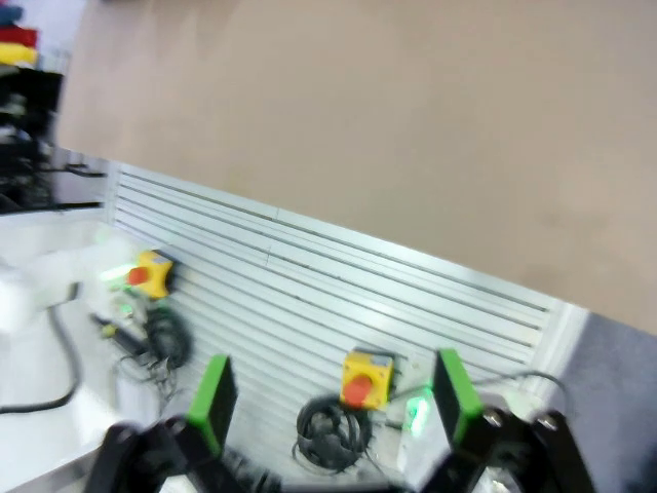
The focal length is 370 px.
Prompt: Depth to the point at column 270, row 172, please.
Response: Maybe 482 millimeters.

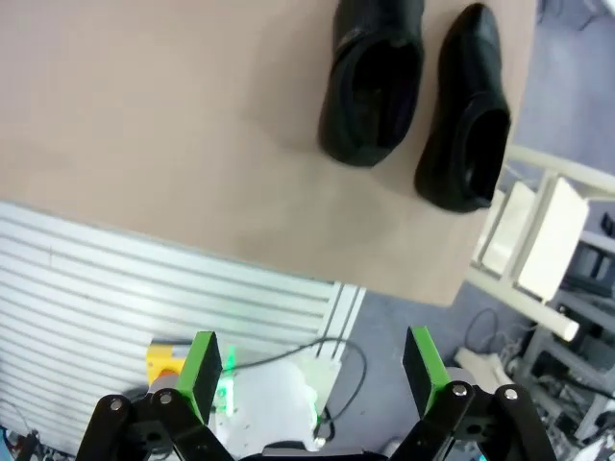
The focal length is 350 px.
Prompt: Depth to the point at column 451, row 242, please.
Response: Maybe 444 millimeters.

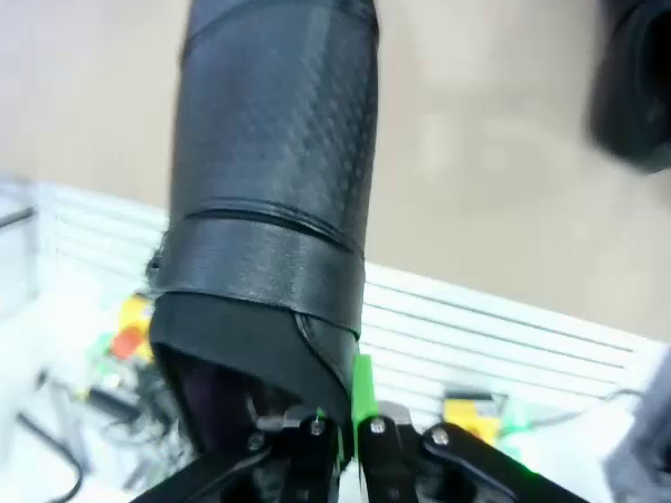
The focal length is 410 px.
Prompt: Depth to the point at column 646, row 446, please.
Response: Maybe 1307 millimeters.

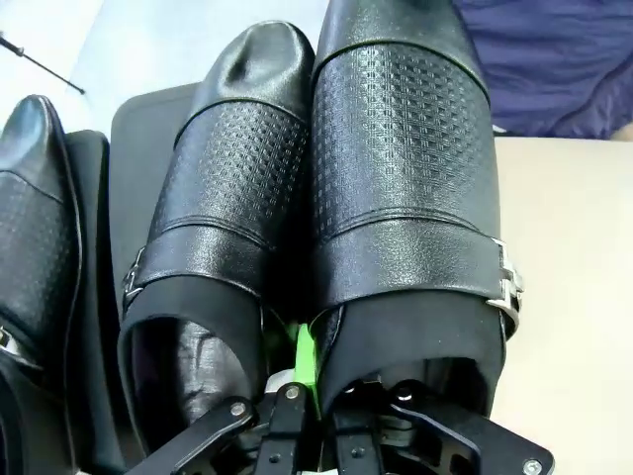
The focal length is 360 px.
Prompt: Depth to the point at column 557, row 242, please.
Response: Maybe 297 millimeters.

